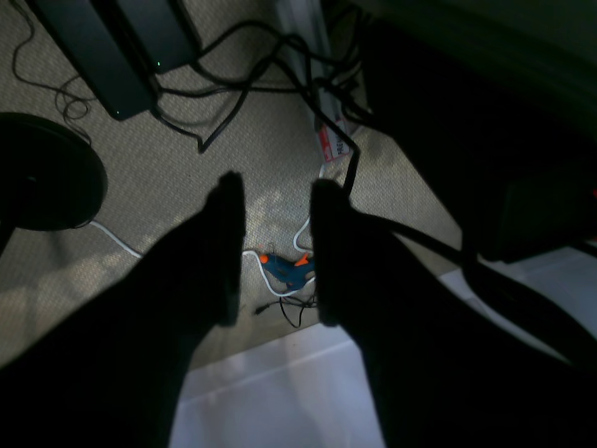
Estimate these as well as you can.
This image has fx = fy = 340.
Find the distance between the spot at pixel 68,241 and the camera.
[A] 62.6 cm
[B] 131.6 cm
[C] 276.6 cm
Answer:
A
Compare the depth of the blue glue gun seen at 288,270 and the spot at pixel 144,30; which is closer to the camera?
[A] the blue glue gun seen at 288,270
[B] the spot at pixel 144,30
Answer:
B
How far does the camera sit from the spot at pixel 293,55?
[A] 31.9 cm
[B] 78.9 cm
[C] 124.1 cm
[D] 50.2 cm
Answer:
D
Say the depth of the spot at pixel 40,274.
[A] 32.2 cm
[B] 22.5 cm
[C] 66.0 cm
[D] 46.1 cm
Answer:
C
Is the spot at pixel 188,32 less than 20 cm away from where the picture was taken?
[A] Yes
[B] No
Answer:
B
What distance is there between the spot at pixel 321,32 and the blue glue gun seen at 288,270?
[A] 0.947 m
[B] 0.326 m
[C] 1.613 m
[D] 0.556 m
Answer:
D
